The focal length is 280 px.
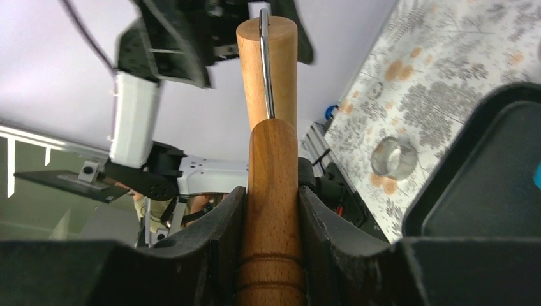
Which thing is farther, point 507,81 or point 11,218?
point 11,218

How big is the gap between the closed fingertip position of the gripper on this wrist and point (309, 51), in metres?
0.137

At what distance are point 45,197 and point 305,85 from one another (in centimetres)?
295.9

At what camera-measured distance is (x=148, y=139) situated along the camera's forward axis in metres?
0.445

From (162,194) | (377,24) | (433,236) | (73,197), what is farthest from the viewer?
(73,197)

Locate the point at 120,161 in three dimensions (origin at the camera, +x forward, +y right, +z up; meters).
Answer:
(0.459, -0.255, -0.009)

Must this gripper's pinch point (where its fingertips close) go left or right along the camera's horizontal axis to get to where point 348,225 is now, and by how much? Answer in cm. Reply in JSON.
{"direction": "right", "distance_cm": 2.5}

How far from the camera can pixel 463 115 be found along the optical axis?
0.383 m

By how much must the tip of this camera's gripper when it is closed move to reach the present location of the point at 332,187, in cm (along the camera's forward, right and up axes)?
(42.1, 12.3, -4.6)

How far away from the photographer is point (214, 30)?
0.898 ft

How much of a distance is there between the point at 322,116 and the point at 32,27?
75.1 cm

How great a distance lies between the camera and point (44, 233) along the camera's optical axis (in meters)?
2.784

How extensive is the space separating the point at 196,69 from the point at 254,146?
89 mm

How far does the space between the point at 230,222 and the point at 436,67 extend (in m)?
0.491

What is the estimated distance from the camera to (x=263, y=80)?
17.7cm

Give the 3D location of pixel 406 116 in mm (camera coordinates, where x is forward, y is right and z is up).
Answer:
(485, 236, 69)

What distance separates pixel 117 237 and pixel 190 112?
185.1 cm

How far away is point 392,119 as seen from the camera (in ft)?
1.701

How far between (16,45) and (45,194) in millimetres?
2565

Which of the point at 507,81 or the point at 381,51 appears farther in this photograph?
the point at 381,51

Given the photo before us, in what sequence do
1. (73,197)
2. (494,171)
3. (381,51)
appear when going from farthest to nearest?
(73,197) > (381,51) > (494,171)

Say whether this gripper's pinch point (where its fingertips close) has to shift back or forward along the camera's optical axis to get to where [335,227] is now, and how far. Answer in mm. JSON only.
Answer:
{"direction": "back", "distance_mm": 63}

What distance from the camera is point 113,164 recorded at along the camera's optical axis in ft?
1.502

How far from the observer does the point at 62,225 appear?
2.775 m

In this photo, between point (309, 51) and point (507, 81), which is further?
point (507, 81)

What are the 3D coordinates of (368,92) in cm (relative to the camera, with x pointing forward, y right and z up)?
(61.7, 21.4, 14.4)

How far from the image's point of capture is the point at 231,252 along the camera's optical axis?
0.301 feet
